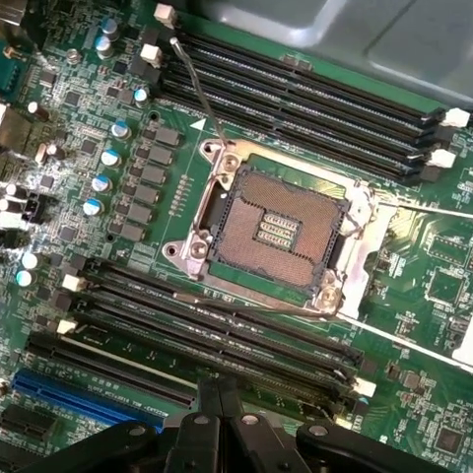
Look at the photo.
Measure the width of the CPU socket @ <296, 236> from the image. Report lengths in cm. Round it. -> 9 cm wide.
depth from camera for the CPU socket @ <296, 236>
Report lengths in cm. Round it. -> About 20 cm.
